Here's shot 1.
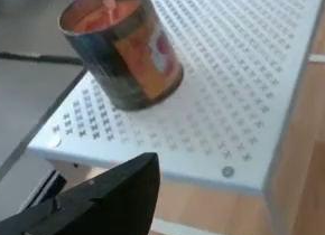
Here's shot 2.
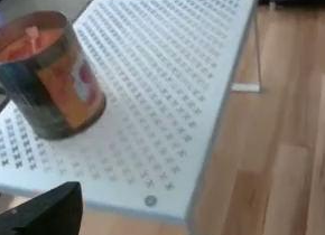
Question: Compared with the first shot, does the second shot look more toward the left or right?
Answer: right

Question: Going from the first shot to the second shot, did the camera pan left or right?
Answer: right

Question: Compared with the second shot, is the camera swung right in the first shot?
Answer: no

